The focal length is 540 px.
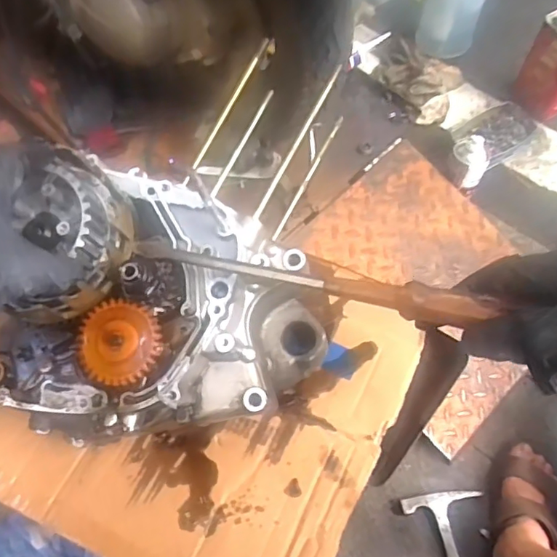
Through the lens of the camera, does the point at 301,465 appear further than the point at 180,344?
Yes

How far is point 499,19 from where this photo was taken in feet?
5.846

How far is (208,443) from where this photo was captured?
1.672 feet

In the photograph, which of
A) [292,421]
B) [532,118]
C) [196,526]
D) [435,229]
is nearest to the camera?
[196,526]

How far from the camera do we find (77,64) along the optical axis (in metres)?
1.044

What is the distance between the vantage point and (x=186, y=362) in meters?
0.391

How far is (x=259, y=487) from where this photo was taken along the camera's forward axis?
0.487 meters

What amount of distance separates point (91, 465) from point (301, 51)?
592 mm

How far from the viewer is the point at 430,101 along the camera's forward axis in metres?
1.252

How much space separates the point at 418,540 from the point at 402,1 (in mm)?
1111

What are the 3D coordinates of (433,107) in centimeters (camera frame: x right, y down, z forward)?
(33.9, -36.8, 124.6)

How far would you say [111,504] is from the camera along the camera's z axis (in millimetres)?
472

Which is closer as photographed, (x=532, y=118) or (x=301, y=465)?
(x=301, y=465)

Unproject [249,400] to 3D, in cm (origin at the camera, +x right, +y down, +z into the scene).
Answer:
(-2.2, 9.3, 40.5)

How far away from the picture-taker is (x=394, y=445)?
2.619ft

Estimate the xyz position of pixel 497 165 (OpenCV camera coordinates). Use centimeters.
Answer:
(46.0, -23.2, 118.6)

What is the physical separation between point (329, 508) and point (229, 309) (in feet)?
0.700

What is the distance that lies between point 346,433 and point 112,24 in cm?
62.5

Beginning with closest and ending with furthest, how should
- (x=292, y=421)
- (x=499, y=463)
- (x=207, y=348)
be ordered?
(x=207, y=348), (x=292, y=421), (x=499, y=463)

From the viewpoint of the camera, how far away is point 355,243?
2.970 ft

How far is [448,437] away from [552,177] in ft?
2.182

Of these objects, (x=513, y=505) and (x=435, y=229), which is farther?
(x=435, y=229)

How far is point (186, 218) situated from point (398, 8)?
1.072 metres
